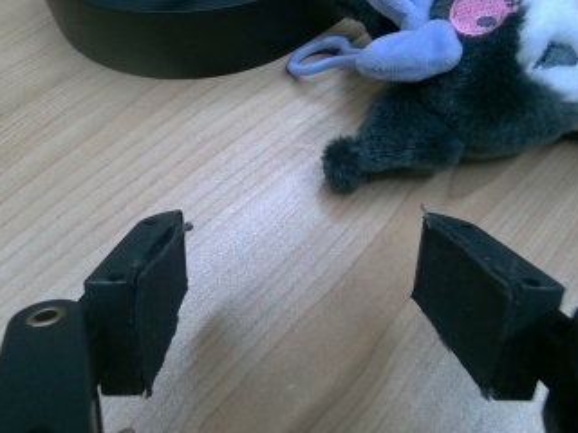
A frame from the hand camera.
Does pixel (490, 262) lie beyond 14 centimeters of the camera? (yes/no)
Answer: no
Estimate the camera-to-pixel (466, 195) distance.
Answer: 14.2 centimeters
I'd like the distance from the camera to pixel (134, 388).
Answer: 7.0 centimeters
